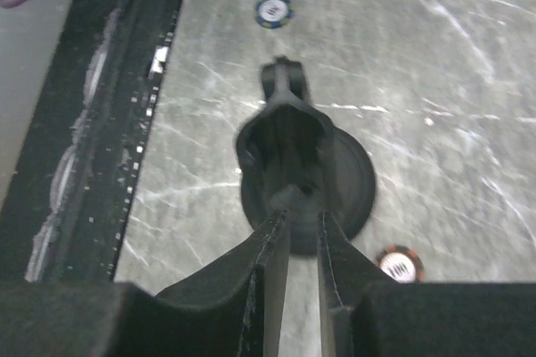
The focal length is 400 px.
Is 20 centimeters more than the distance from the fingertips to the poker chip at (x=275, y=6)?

No

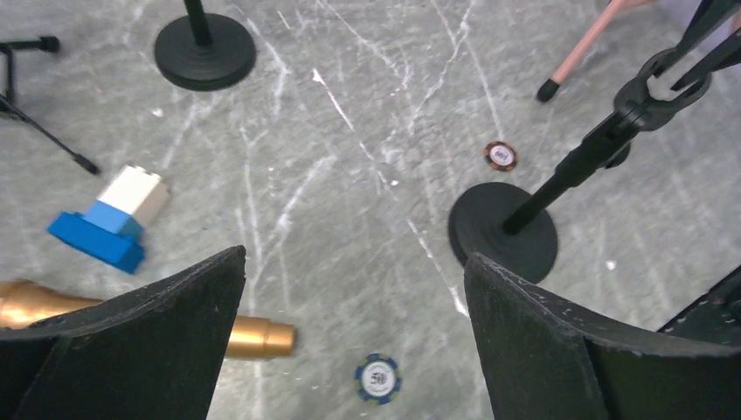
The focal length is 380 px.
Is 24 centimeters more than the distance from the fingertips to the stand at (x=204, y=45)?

No

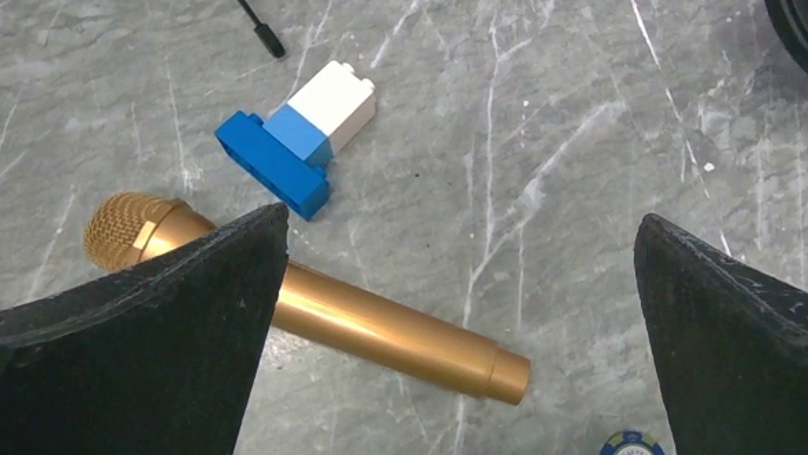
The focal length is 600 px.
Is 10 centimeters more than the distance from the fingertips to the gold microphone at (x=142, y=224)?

No

